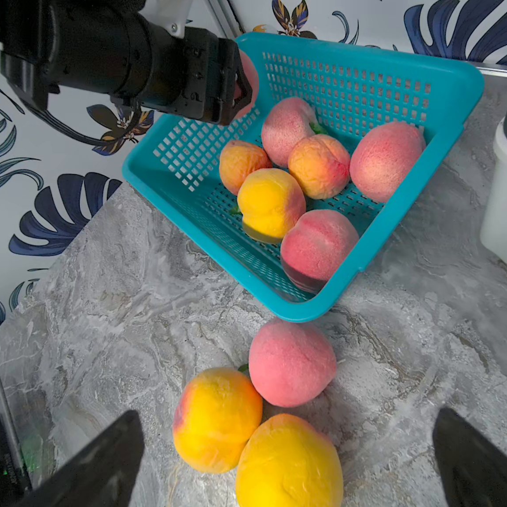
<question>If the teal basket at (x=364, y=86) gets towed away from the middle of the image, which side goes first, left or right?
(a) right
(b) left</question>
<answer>(a)</answer>
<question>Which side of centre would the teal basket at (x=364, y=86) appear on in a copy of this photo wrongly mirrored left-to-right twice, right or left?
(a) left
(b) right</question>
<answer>(b)</answer>
